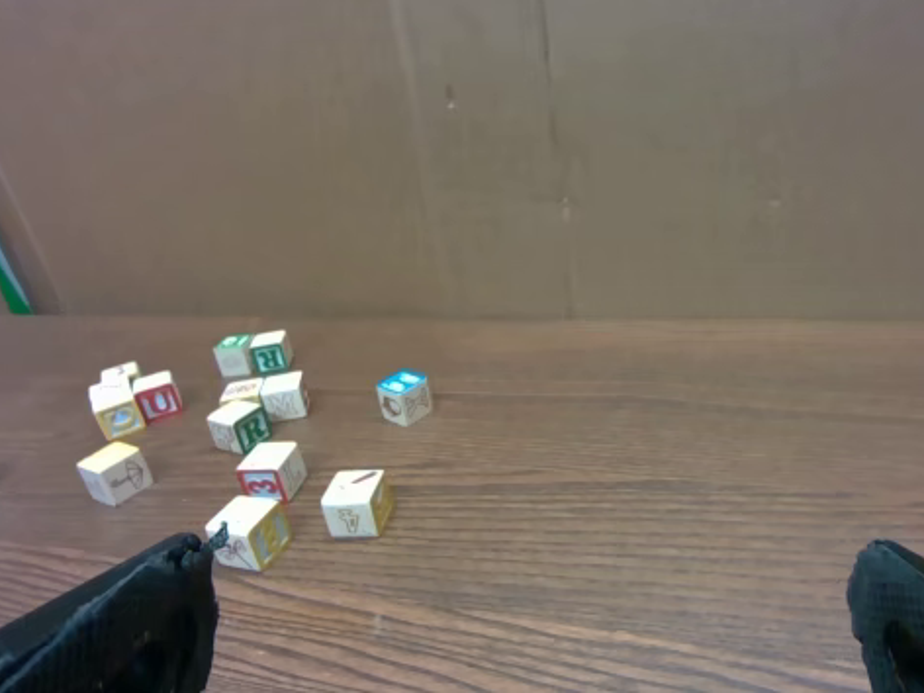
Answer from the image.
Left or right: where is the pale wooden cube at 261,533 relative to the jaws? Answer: To bring the tool in line with the pale wooden cube at 261,533, nudge it left.
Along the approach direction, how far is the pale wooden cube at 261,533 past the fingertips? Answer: Only counting the approach direction, the pale wooden cube at 261,533 is forward of the fingertip plane by 8.4 inches.
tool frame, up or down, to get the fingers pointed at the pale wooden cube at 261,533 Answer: For pointing at the pale wooden cube at 261,533, the required vertical shift in the gripper's frame is down.
